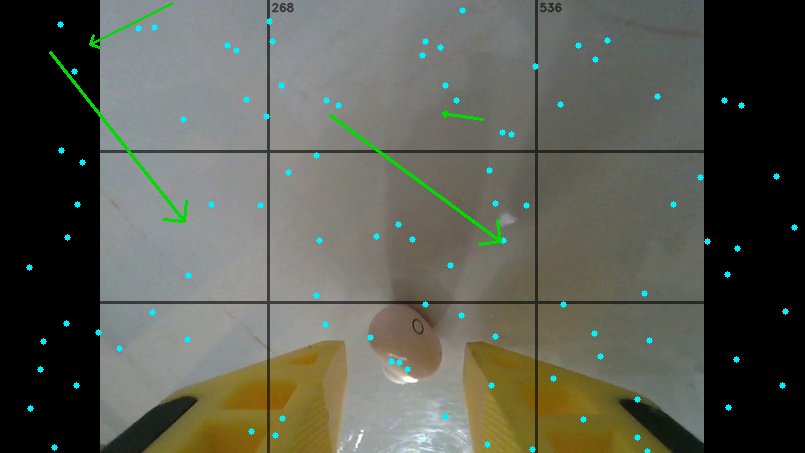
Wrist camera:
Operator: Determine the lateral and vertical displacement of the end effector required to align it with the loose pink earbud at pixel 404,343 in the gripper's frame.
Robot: Move the gripper 0.000 m left and 0.008 m up.
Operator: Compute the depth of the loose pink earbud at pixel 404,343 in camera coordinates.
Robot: 0.088 m or so.
